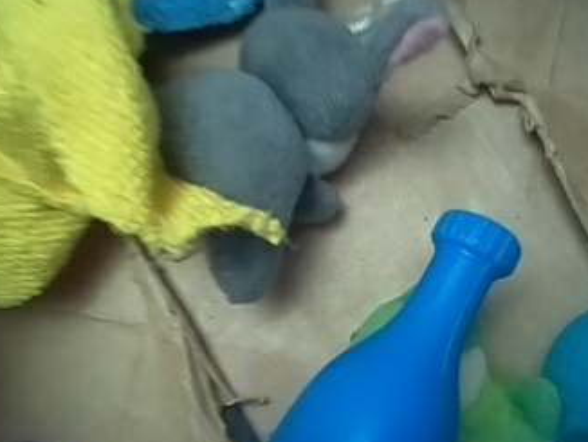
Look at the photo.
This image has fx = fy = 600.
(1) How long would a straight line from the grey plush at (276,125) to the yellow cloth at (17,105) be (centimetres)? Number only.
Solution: 5.3
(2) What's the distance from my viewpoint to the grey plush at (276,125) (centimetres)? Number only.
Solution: 13.3
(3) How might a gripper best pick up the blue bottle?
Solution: Grasp it firmly around the neck
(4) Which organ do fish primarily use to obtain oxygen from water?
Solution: Their gills
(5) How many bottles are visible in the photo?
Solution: There is one bottle visible.
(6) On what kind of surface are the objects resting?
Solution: Brown, torn cardboard or paper
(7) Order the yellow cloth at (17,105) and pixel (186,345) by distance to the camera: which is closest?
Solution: yellow cloth at (17,105)
